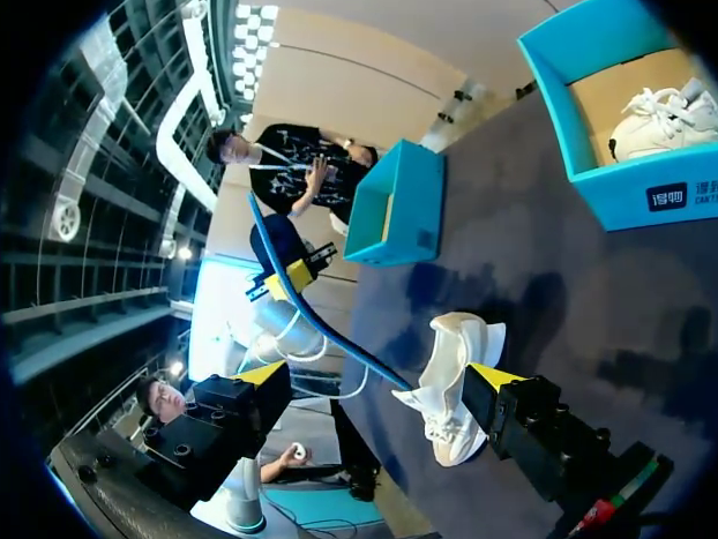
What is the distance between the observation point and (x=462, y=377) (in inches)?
11.64

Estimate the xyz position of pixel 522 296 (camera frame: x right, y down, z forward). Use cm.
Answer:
(25.9, 4.1, 32.2)

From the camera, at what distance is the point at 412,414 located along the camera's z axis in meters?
0.515

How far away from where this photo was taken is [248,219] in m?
1.991

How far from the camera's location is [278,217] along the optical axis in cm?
31.9

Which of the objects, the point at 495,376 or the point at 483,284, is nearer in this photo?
the point at 495,376

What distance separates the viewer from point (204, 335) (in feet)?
5.430

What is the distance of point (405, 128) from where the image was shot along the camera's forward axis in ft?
7.172

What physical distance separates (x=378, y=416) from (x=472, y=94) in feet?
8.324

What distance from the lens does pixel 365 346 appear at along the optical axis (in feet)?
2.931

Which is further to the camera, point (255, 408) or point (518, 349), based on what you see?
point (518, 349)

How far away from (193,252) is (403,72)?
611.2 centimetres

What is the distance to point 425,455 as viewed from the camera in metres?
0.423

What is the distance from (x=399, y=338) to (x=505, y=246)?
0.400 m

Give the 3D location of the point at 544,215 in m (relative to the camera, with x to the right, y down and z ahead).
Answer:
(0.293, -0.091, 0.299)

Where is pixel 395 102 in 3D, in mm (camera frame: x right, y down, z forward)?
(311, -1596, 1898)

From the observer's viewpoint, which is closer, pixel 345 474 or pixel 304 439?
pixel 304 439

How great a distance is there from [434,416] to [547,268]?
0.929 ft

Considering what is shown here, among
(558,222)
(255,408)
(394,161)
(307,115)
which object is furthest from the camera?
(307,115)

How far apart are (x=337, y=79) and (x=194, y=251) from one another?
5.609 meters

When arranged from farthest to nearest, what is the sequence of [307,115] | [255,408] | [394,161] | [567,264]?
[307,115], [394,161], [567,264], [255,408]

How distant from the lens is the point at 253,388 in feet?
0.268

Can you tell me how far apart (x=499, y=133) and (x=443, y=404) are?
54.5 cm
